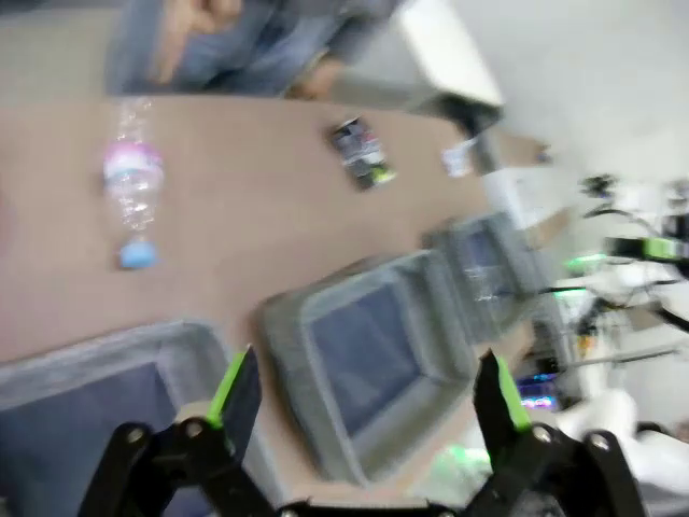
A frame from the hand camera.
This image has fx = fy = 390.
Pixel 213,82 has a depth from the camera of 0.558 meters.
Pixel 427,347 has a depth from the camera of 0.595 meters.
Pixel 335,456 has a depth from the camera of 0.383 meters.
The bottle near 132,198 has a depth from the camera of 0.351 meters.
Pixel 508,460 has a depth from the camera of 0.082 meters.
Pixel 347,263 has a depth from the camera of 0.544 meters.
